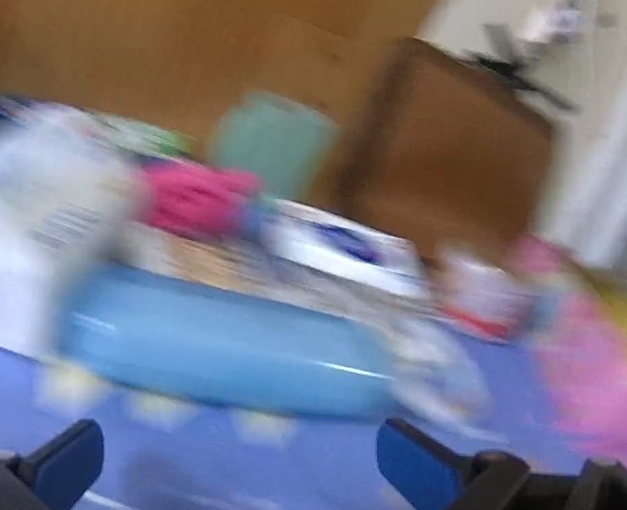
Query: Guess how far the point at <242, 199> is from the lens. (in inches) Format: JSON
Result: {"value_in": 12.7}
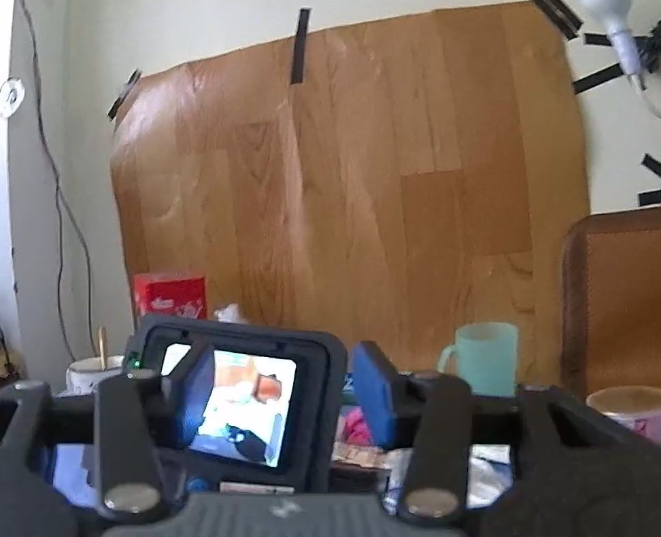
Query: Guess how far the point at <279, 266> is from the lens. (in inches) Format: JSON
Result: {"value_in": 30.4}
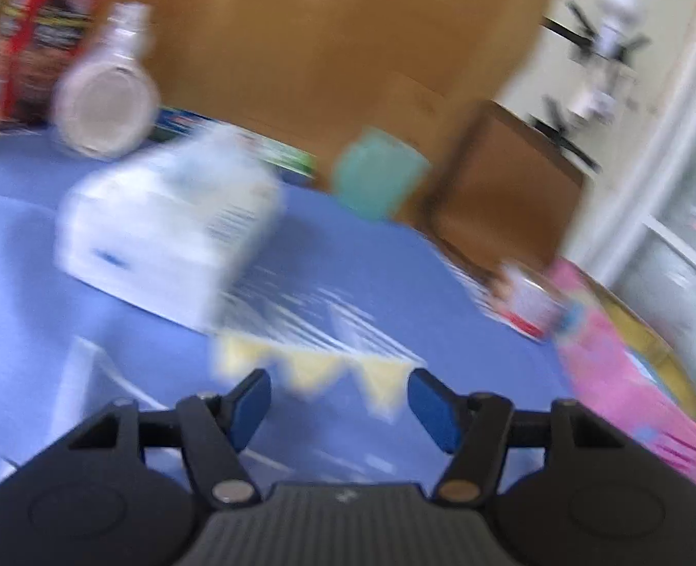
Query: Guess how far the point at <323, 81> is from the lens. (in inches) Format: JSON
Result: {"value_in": 17.6}
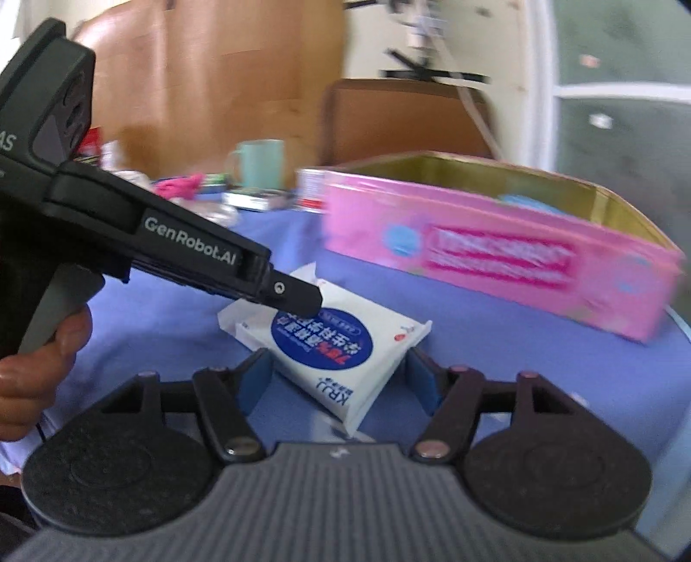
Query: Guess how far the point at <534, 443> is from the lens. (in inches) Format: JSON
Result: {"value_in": 2.0}
